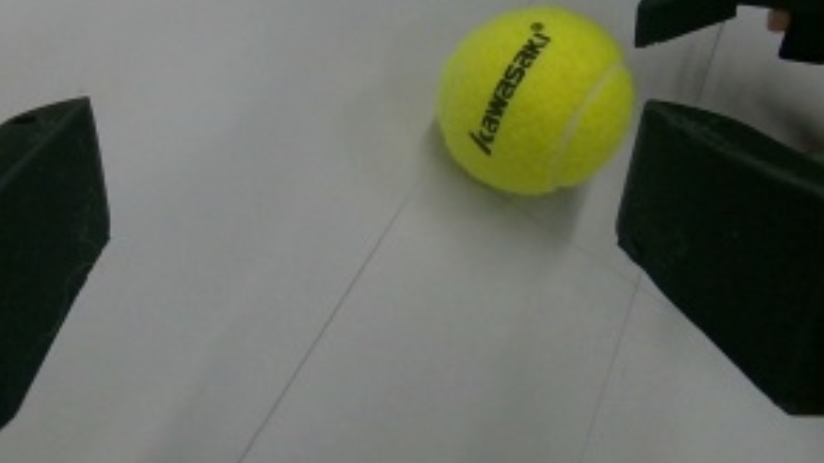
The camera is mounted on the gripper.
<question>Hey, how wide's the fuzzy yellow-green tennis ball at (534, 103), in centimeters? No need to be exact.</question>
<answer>It's about 6 centimeters across.</answer>
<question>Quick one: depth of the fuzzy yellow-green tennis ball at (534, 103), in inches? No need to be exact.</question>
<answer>Close to 8 inches.</answer>
